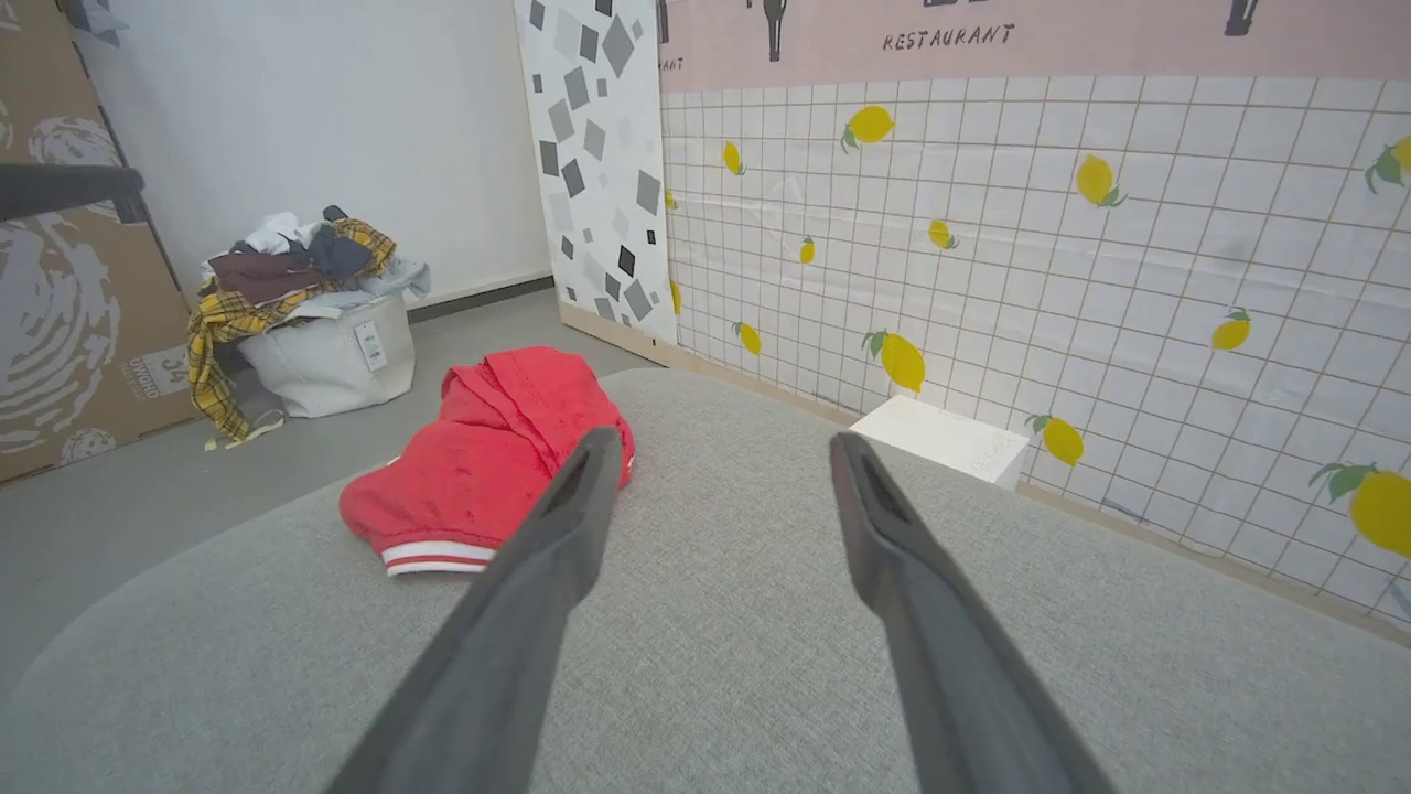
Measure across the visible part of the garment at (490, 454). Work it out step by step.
Physical span ≈ 17.6 cm
Edge pixels: (355, 533), (600, 391)
Span in the image = sqrt((600 - 355)^2 + (533 - 391)^2) = 283 px
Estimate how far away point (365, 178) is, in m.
1.609
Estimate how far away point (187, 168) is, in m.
1.332
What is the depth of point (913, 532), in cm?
8.3
